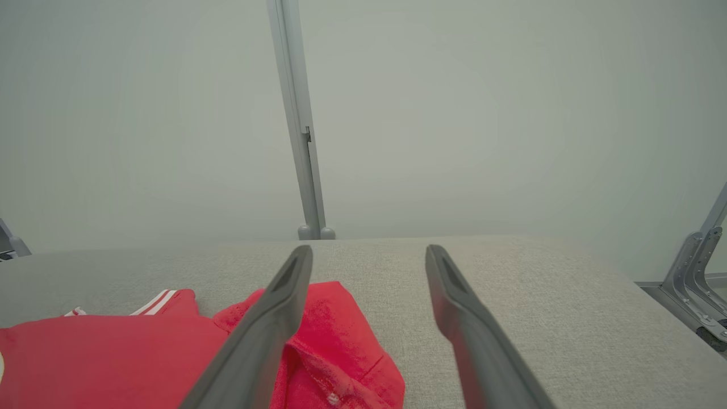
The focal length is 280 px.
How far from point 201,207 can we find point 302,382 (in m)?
0.730

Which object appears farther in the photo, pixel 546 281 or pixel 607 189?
pixel 607 189

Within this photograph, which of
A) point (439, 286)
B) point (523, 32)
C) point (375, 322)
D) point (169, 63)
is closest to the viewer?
point (439, 286)

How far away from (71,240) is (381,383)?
114.2 centimetres

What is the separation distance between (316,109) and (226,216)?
394 millimetres

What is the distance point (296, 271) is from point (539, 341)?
0.272 meters

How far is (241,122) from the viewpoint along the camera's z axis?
658 mm

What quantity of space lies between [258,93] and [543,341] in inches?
26.80

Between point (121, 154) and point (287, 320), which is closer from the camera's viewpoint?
point (287, 320)

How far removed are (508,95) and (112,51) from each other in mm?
868

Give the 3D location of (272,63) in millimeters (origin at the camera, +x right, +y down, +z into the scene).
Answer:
(-193, -350, 597)

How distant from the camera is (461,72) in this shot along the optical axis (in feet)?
1.868

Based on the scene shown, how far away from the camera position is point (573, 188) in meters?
0.664

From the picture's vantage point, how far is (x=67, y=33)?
580 millimetres

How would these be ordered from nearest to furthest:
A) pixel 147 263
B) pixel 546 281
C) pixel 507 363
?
pixel 507 363 → pixel 546 281 → pixel 147 263

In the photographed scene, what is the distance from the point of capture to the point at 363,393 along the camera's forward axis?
176 mm

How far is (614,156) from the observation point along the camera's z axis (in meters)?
0.620

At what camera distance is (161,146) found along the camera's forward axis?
0.695m

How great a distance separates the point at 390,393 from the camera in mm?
185

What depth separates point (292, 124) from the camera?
0.656 meters

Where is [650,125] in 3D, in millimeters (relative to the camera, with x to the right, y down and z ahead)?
(627, -221, 582)

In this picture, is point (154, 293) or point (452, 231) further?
point (452, 231)

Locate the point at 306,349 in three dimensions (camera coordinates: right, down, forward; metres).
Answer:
(-0.036, 0.080, 0.182)
